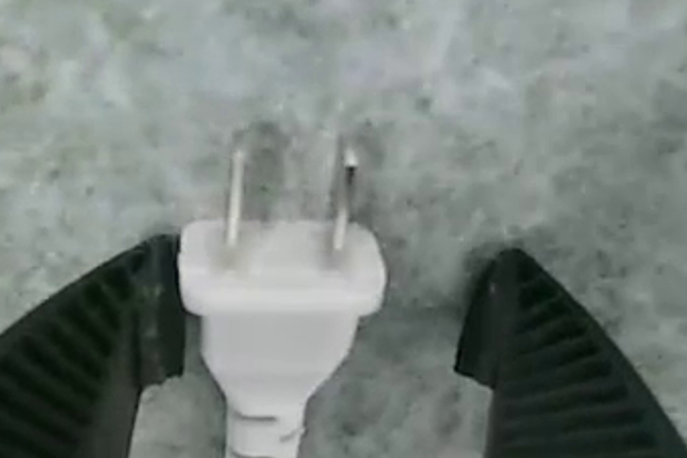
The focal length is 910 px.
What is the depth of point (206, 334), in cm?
11.0
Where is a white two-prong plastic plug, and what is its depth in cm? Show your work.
Position in the image: (283, 275)
Opposite edges: (182, 293), (335, 369)
Size in pixels = sqrt((335 - 182)^2 + (369 - 293)^2) = 171 px
True size ≈ 2.1 cm
Distance = focal length * true size / size in pixels = 910 * 2.1 / 171 = 11.2 cm
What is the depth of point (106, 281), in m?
0.108
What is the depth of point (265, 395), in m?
0.113
